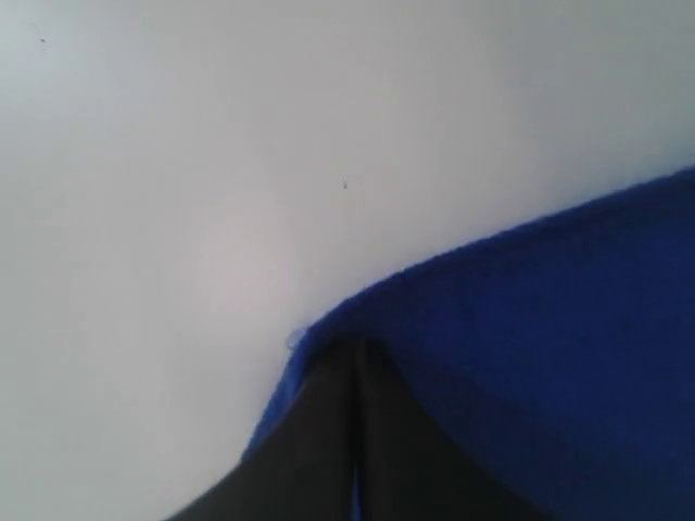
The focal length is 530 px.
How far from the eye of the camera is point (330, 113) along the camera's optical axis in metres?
0.14

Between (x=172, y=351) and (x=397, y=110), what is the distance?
0.09 m

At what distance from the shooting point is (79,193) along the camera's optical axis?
155 millimetres

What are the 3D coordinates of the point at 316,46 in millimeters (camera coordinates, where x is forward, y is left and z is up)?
(144, 8, 51)

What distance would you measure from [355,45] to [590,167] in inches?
2.67

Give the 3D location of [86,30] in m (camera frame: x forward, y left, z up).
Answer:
(0.153, 0.074, 0.058)

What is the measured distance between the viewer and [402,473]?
2.69 inches

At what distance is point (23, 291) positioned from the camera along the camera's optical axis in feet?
0.52

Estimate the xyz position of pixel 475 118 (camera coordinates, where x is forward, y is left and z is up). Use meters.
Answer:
(0.138, -0.033, 0.030)

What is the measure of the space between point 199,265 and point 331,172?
0.05 metres

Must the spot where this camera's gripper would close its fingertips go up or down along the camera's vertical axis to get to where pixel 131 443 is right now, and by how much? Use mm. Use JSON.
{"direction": "down", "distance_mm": 27}

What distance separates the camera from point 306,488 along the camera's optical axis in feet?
0.21

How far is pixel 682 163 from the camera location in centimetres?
13.1

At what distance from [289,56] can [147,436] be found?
0.373ft

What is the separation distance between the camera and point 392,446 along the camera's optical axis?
7.5cm

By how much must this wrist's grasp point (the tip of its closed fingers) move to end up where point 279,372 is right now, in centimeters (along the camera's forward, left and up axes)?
(2.7, 2.0, -0.6)

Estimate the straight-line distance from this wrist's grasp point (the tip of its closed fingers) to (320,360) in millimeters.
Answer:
18

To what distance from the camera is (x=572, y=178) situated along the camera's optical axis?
0.443 feet

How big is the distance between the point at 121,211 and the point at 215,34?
0.06 meters

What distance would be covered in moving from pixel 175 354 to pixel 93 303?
2.8 cm

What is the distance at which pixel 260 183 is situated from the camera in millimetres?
147

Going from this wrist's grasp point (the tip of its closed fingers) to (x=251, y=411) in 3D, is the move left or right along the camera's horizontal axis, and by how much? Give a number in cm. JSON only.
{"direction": "left", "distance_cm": 2.8}
